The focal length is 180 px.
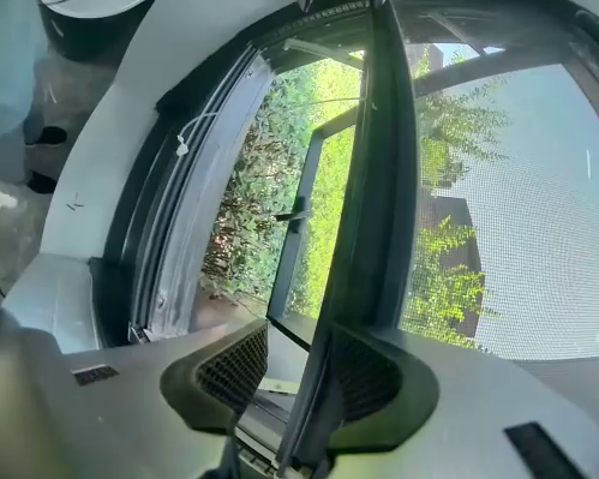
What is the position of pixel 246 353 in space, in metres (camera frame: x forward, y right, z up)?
(0.080, -0.025, -0.056)

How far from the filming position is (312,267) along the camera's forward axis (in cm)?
52.2

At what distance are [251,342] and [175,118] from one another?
39.49 inches

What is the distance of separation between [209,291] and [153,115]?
32.35 inches

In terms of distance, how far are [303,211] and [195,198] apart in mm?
312

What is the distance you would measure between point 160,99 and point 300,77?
62.7 cm

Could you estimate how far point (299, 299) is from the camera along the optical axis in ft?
1.72

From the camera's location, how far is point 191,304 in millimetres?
337

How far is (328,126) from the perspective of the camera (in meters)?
0.56

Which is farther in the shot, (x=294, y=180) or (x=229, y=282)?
(x=294, y=180)

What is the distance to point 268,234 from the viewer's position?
0.62m

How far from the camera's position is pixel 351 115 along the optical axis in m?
0.48

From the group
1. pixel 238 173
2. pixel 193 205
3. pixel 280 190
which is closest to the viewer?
pixel 193 205

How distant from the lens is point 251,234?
578 millimetres

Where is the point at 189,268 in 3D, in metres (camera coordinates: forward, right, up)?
(0.318, -0.211, -0.057)

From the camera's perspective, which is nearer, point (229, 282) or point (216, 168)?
point (216, 168)

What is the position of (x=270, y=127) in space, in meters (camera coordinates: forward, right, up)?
(0.575, -0.102, 0.394)

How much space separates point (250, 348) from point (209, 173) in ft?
1.05

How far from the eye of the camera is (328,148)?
576 mm

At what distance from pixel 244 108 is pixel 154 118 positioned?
648 millimetres

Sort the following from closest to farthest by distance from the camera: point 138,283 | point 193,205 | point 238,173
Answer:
1. point 138,283
2. point 193,205
3. point 238,173

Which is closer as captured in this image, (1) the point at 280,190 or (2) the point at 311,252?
(2) the point at 311,252

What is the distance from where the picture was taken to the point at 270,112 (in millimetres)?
556
